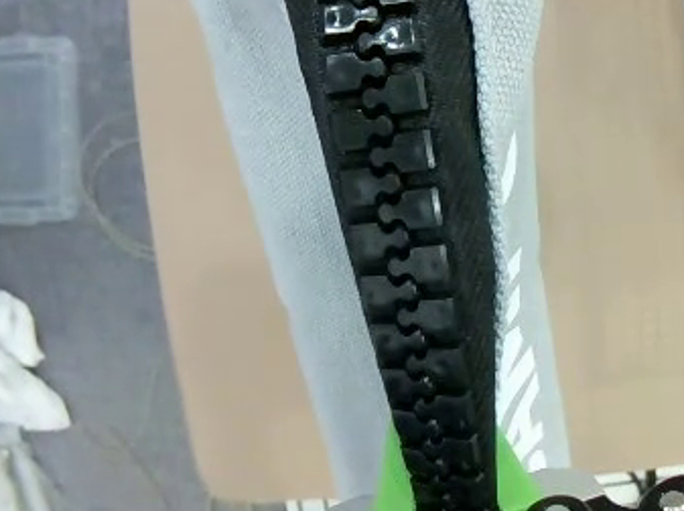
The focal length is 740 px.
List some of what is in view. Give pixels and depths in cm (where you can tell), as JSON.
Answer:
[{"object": "black zipper", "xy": [388, 201], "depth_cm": 9.9}, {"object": "grey pouch", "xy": [234, 122]}, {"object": "brown table", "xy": [609, 43], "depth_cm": 53.2}]

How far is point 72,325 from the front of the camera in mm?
1517

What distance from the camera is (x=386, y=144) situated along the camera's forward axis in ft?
0.32

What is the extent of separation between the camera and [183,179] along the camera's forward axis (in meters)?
0.56

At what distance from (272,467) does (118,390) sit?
1.04 metres

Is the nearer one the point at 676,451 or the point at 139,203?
the point at 676,451

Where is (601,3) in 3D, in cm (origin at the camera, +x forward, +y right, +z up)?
(52.6, 20.0, 19.8)

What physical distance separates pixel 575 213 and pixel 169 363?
1.14 meters

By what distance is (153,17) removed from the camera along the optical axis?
532 mm

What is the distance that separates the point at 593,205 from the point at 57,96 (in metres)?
1.17

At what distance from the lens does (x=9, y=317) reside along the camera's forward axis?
150.7 centimetres

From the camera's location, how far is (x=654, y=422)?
594 mm

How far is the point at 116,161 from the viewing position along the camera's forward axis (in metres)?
1.43

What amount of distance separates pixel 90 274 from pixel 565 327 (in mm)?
1156

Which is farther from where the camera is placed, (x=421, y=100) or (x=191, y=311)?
(x=191, y=311)

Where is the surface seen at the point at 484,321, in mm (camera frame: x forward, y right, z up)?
(107, 21, -10)

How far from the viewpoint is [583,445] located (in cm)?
59.7

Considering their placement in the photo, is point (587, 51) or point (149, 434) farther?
point (149, 434)
